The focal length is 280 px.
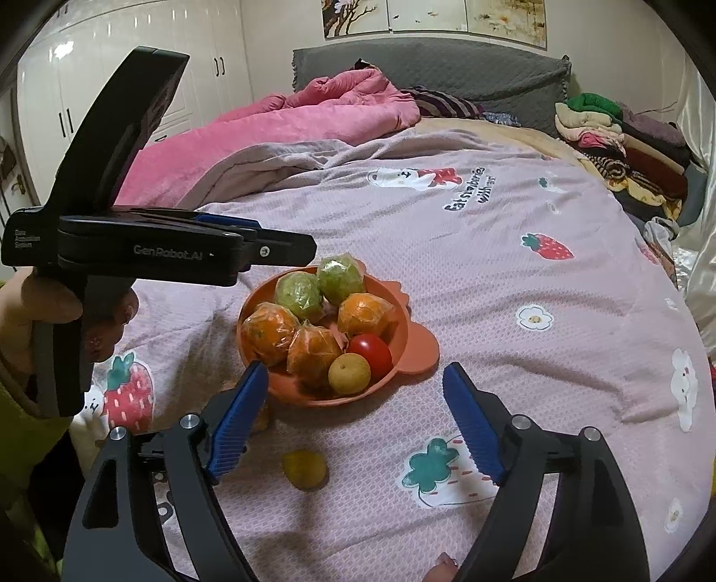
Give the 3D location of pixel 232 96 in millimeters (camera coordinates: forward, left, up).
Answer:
(2020, 1245, 1950)

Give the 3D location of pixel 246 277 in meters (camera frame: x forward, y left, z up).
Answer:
(0.268, 0.115, 0.014)

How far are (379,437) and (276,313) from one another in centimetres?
11.2

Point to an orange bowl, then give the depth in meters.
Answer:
(403, 353), 0.181 meters

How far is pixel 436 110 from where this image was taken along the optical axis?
1252mm

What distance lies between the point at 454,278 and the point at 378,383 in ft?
0.443

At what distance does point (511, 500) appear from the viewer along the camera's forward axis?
0.043 metres

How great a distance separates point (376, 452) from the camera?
5.80 inches

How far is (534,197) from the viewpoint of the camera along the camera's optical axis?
1.294 feet

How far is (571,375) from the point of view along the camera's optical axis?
15.4 cm

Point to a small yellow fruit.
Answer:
(349, 374)

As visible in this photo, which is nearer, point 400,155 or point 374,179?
point 374,179

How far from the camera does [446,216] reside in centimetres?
34.2

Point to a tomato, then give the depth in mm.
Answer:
[373, 352], 171 mm

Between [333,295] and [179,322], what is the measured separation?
6.27 inches

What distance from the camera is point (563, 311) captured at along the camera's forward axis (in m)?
0.199

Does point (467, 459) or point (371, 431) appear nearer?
point (467, 459)

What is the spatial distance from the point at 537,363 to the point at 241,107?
3090mm

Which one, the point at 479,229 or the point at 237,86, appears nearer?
the point at 479,229

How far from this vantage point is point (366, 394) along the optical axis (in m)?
0.157
